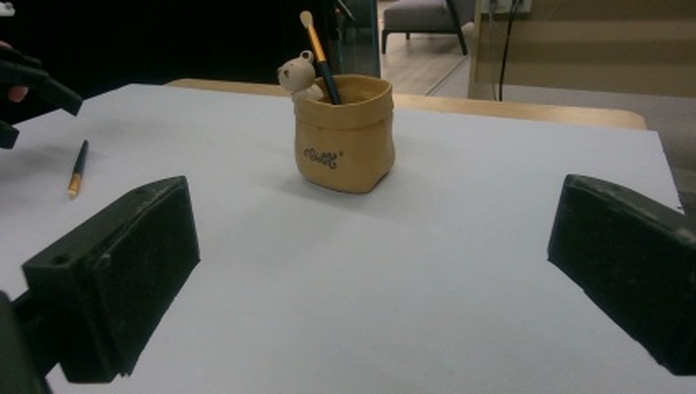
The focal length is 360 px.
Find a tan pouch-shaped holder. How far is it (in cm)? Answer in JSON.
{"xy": [343, 143], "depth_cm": 26.7}
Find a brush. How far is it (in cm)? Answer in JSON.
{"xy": [311, 28], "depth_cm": 30.5}
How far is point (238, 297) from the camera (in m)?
0.215
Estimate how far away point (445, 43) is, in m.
3.530
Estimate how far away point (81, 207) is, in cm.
32.5
